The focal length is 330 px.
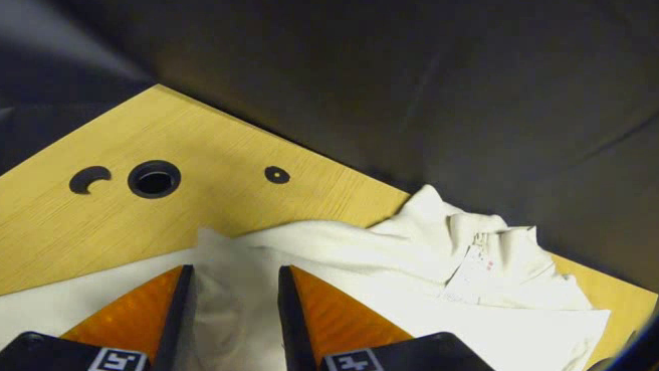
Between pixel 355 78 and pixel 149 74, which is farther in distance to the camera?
pixel 149 74

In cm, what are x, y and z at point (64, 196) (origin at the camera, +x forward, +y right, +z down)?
(23.9, -25.5, 2.5)

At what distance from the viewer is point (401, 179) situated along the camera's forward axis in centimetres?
33.4

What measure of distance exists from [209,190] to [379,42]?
216 mm

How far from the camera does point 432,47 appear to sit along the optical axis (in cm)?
17.5

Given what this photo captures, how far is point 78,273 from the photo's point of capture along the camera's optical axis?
0.200 m

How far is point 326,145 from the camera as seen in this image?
331 millimetres

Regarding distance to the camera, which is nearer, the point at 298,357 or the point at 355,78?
the point at 298,357

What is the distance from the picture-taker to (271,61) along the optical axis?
0.792 feet

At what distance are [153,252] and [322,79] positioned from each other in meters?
0.215

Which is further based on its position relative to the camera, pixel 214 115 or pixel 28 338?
pixel 214 115

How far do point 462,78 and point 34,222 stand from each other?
0.384 m

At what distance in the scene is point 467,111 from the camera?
21.3 centimetres

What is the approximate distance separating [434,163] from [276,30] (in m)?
0.188

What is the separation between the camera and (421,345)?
0.086 metres

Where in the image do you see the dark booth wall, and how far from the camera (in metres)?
(290, 15), 0.188 metres

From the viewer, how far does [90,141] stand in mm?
293

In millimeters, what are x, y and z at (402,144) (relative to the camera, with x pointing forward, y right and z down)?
(280, 66, -39)
